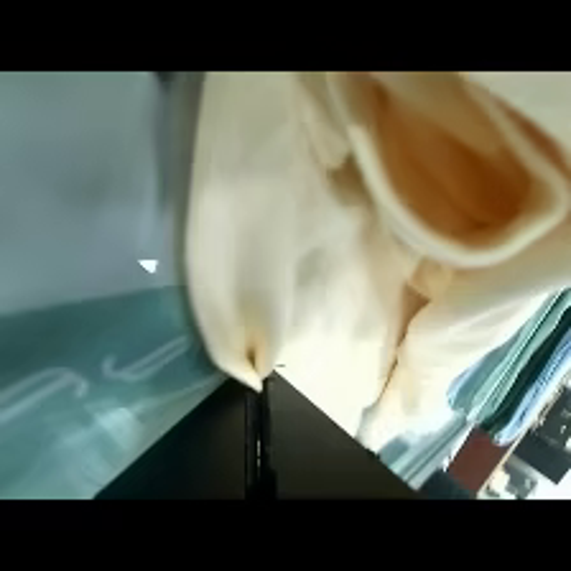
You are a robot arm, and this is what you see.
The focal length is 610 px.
When you look at this photo, can you tell me which of the two, the point at (59,248) or the point at (554,358), is positioned farther away from the camera that took it? -> point at (554,358)
quick check: the point at (57,177) or the point at (539,358) closer to cam? -> point at (57,177)
Distance of the point at (516,398) from the lens in centimeters? Just the number. -> 97.6
Depth to the point at (16,391), please. Answer in centimeters. Just the number. -> 11.2
